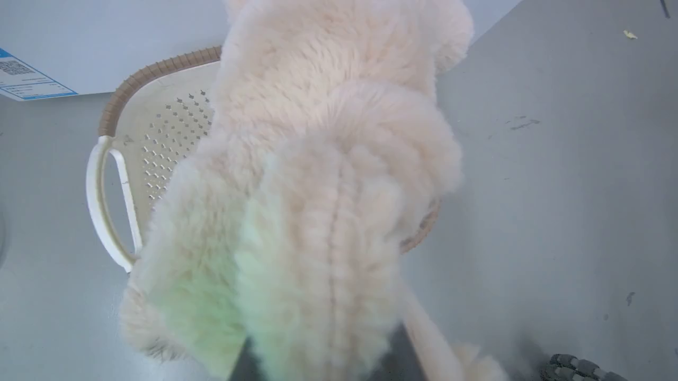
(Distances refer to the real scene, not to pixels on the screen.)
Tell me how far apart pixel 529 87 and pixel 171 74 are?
2.030ft

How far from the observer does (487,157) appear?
0.47 m

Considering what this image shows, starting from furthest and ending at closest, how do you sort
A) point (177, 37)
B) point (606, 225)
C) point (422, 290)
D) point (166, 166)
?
1. point (606, 225)
2. point (422, 290)
3. point (166, 166)
4. point (177, 37)

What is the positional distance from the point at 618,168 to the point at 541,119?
21.6cm

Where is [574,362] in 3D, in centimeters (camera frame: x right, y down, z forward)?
(35.0, 26.1, 35.0)

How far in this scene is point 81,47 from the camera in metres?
0.24

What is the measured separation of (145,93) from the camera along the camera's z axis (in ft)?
0.79

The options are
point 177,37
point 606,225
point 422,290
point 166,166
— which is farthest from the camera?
point 606,225

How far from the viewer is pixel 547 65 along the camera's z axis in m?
0.52

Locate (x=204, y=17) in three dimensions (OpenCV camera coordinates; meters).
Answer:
(-0.120, -0.155, 0.236)

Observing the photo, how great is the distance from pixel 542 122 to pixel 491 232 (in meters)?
0.26

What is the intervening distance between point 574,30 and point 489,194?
469 millimetres

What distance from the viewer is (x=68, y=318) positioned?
0.32 metres

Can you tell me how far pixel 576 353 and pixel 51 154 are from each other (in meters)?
0.90

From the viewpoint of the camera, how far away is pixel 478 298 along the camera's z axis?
0.42 meters

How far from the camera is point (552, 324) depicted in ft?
1.43

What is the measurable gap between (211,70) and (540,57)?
25.07 inches

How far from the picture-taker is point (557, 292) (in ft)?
1.47

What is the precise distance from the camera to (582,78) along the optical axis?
1.760ft

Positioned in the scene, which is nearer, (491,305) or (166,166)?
(166,166)

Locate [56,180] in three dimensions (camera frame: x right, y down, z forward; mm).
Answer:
(-380, -5, 340)

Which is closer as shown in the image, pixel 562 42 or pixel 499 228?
pixel 499 228
